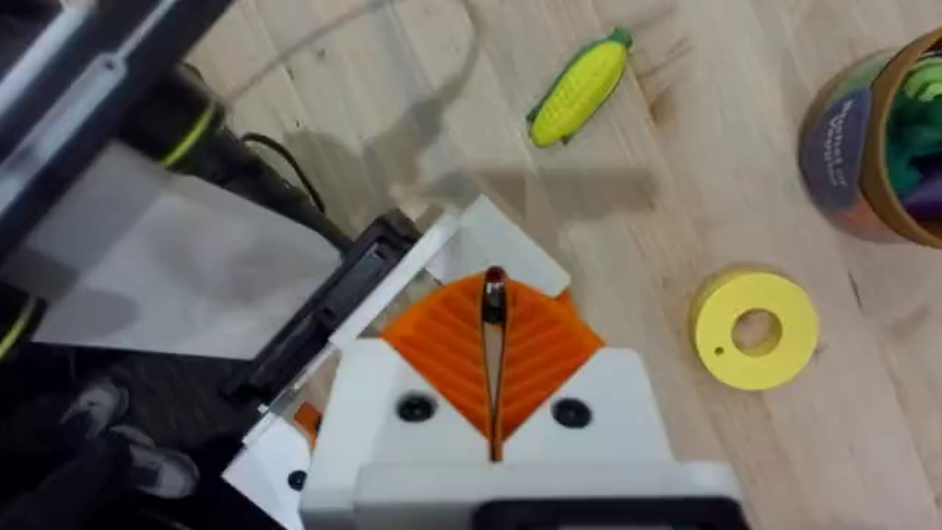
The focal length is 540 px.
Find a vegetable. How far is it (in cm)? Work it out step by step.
Pixel: (579, 89)
Opposite edges: (535, 143), (629, 32)
Size in pixels = √((629 − 535)² + (143 − 32)²) = 145 px
Physical size ≈ 9.5 cm
Depth = focal length × physical size / size in pixels = 540 × 9.5 / 145 = 35.4 cm
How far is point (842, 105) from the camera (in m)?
0.33
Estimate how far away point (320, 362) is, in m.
0.25
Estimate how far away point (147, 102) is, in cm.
10.9
